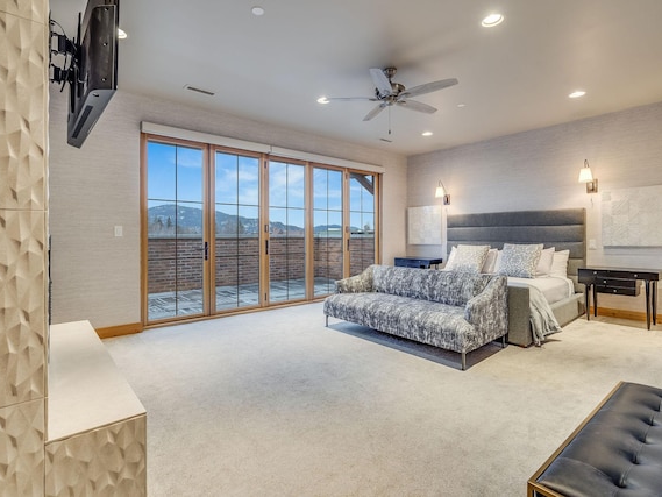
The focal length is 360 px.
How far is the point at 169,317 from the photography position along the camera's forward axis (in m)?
4.60

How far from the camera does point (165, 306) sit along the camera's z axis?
4.57 m

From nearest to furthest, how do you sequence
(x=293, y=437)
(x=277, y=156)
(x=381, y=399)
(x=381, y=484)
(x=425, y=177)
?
(x=381, y=484) → (x=293, y=437) → (x=381, y=399) → (x=277, y=156) → (x=425, y=177)

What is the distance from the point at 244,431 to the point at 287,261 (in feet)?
12.3

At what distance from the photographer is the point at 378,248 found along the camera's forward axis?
23.4ft

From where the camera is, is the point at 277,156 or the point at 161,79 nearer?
the point at 161,79

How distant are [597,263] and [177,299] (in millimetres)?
5800

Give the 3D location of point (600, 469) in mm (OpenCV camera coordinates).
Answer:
(878, 721, 1193)

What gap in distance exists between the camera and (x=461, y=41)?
3.09 metres

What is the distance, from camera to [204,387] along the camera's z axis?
9.01ft

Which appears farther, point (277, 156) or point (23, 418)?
point (277, 156)

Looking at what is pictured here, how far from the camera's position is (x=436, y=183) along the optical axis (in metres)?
7.05

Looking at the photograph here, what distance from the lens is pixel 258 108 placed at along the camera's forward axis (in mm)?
4719

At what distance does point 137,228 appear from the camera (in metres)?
4.23

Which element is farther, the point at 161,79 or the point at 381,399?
the point at 161,79

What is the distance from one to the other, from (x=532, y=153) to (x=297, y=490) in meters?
5.84

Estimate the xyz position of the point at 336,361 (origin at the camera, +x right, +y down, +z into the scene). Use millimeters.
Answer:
(49, 1038, 3303)

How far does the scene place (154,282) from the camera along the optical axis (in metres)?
4.44

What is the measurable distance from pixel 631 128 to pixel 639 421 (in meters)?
4.83

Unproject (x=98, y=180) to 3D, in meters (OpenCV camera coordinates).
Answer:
(-2.60, -0.75, 3.94)

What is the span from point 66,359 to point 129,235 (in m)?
2.78

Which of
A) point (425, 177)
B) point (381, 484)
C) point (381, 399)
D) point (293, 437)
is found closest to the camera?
point (381, 484)

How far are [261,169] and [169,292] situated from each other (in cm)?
220
